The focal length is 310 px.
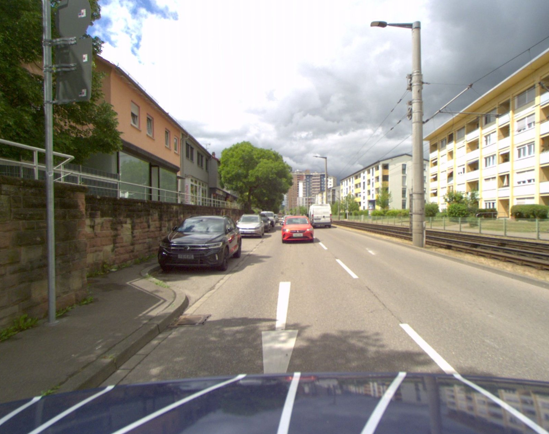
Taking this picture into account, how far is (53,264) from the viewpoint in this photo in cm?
456

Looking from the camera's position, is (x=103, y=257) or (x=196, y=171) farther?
(x=196, y=171)

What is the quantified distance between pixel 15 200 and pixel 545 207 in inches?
1248

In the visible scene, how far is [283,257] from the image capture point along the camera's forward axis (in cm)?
1228

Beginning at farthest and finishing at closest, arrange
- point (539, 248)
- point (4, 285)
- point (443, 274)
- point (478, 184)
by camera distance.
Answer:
1. point (478, 184)
2. point (539, 248)
3. point (443, 274)
4. point (4, 285)

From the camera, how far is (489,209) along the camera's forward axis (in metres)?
32.9

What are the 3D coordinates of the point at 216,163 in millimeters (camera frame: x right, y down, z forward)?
(-6173, -5877, 35116)

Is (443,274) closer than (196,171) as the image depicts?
Yes

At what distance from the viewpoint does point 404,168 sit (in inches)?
2749

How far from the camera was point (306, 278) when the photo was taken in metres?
8.15

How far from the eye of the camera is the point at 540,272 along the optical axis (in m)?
7.97

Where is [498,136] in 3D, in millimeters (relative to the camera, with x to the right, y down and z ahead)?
(25126, -8952, 32666)

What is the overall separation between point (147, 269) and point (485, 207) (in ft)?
131

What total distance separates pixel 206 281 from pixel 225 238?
1.77 metres

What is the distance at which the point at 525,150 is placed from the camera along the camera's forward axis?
95.1 ft

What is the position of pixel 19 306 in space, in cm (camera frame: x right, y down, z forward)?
(-306, 109, 404)

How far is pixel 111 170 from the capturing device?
556 inches

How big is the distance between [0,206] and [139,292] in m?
3.27

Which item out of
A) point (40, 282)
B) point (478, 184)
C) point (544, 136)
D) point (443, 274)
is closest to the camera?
point (40, 282)

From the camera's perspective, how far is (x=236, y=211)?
85.5ft

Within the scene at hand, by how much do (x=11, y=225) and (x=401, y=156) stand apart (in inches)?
2932

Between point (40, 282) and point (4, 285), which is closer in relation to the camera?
point (4, 285)

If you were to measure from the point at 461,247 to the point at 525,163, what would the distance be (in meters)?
21.9
